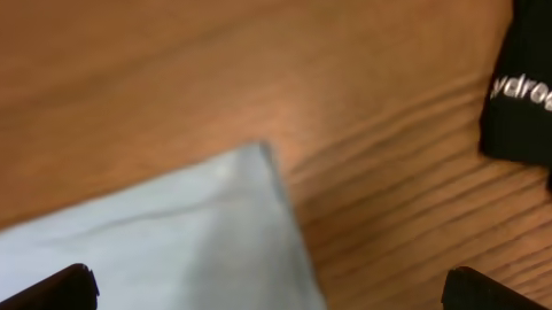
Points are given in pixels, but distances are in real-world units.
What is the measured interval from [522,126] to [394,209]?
72 millimetres

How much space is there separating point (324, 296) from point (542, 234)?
114mm

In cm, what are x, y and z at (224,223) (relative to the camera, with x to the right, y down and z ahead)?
(-2.8, 3.7, 20.2)

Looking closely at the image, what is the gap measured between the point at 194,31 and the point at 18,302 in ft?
0.57

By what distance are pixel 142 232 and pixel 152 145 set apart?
0.160 feet

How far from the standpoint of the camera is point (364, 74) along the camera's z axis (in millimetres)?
202

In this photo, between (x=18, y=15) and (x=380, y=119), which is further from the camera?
(x=18, y=15)

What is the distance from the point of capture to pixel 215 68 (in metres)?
0.21

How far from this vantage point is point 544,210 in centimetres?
19.0

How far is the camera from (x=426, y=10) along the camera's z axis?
0.20 metres

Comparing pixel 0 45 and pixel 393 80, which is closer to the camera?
pixel 393 80

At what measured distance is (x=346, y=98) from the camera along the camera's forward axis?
7.94 inches

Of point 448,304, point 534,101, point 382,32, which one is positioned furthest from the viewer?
point 382,32

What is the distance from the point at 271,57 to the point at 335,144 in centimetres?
6.0

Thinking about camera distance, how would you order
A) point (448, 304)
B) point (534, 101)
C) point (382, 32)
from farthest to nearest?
1. point (382, 32)
2. point (534, 101)
3. point (448, 304)

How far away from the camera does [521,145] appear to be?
0.18 meters

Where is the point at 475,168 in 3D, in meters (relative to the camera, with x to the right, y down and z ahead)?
(0.103, 0.007, 0.194)

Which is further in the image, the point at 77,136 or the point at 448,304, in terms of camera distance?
the point at 77,136

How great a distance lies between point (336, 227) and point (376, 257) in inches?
1.00

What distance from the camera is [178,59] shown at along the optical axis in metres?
0.21

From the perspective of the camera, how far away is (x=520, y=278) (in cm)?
18.8

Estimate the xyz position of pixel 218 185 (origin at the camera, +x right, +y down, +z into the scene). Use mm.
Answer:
(-31, 17, 204)

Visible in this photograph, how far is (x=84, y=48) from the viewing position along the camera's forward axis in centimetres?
21.6
